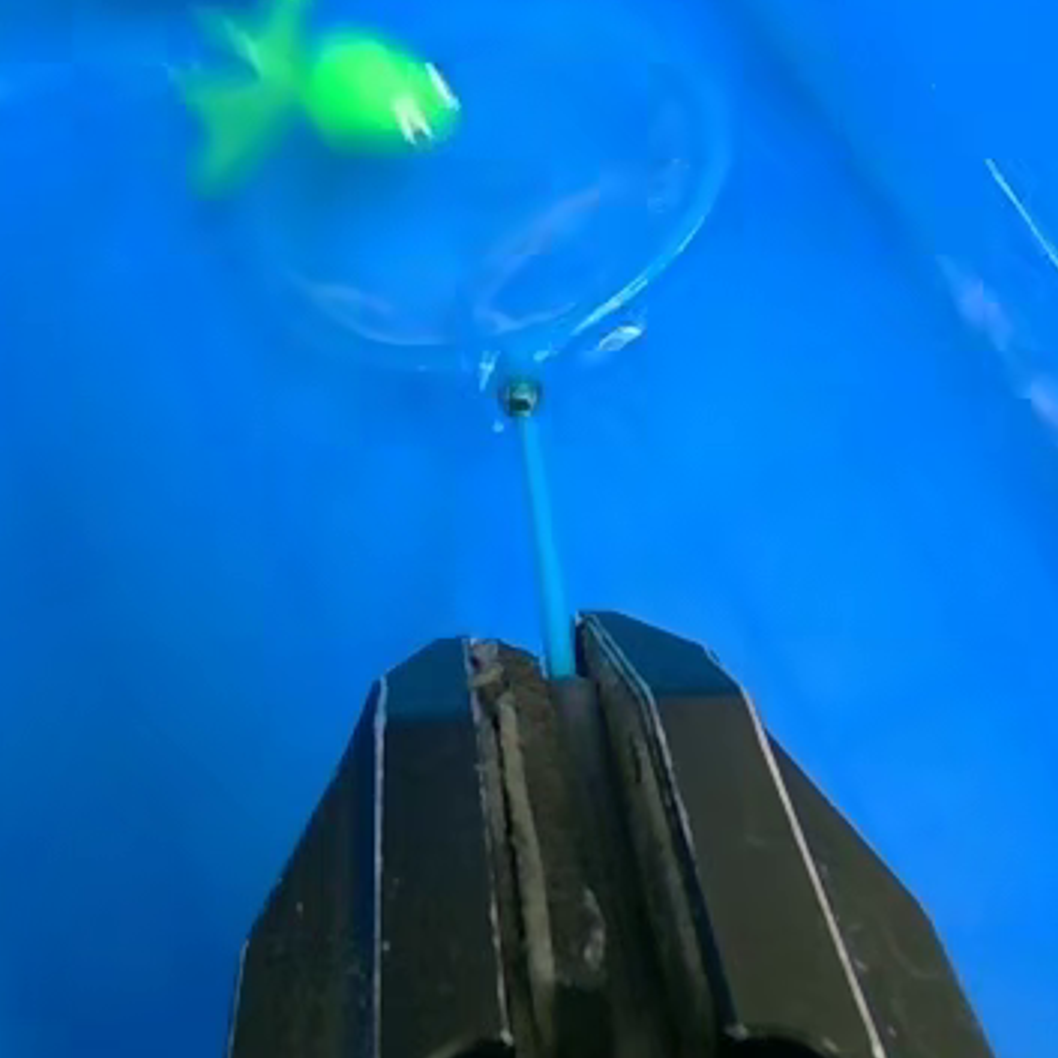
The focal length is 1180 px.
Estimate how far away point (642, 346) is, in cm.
16.3
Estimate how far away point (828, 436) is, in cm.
16.2
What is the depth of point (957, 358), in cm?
16.6
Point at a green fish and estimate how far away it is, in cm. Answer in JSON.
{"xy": [352, 91], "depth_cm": 16.4}
